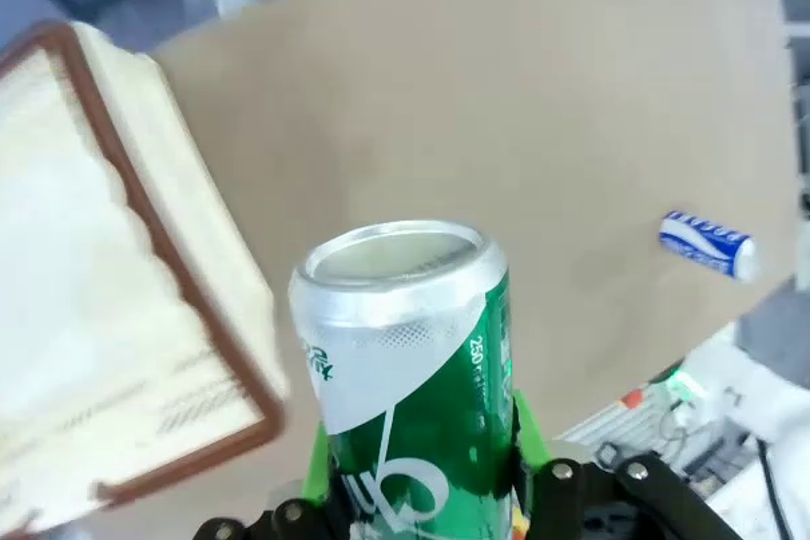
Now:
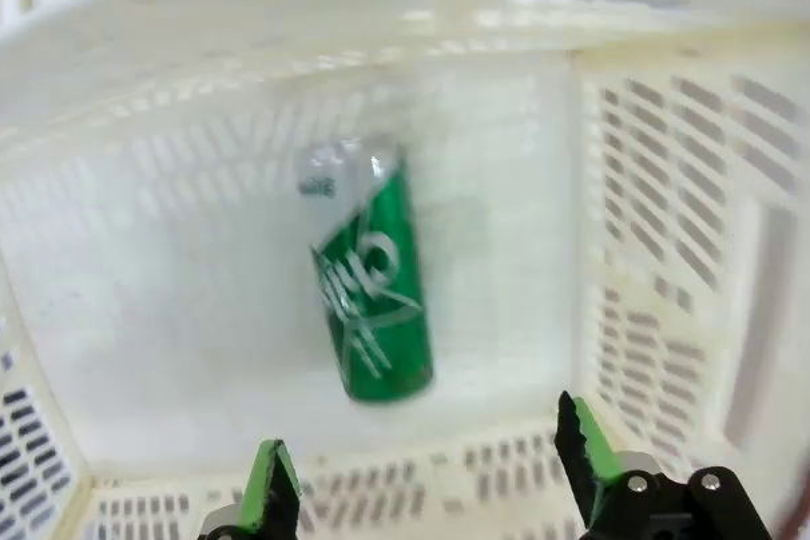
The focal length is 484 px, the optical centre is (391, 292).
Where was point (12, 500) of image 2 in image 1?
out of view
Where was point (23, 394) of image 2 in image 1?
out of view
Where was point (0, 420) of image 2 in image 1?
out of view
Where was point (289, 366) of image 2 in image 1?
[63, 315]
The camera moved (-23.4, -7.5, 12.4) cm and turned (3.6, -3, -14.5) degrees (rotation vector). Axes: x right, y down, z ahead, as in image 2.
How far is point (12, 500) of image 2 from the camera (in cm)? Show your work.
Match in image 1: out of view, so can't triangulate
Depth by eye ≈ 20.3 cm
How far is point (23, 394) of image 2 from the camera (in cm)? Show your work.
Match in image 1: out of view, so can't triangulate
Depth by eye ≈ 24.4 cm
